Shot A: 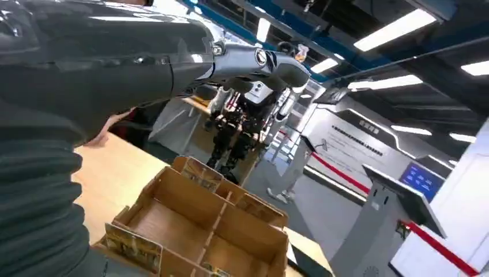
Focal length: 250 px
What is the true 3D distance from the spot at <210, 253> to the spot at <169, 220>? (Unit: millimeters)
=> ~66 mm.
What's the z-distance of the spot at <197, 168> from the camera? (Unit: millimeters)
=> ~313 mm.
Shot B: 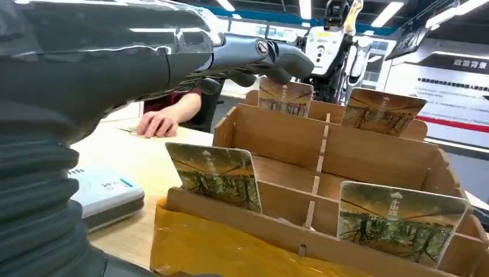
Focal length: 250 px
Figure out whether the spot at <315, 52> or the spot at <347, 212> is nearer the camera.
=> The spot at <347, 212>.
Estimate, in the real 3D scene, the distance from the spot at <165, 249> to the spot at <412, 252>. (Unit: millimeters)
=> ~141 mm.
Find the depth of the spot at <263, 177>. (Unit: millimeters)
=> ~221 mm.
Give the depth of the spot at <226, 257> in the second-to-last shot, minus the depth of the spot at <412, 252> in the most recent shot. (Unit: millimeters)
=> 173 mm.
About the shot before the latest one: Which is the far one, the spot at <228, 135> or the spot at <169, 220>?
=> The spot at <228, 135>.
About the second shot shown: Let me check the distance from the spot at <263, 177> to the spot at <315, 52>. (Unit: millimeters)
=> ~1958 mm.
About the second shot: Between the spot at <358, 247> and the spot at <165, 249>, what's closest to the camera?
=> The spot at <358, 247>.
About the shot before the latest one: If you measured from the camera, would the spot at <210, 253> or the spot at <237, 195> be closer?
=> The spot at <210, 253>.
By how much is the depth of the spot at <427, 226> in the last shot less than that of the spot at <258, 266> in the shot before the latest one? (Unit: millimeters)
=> 197 mm.
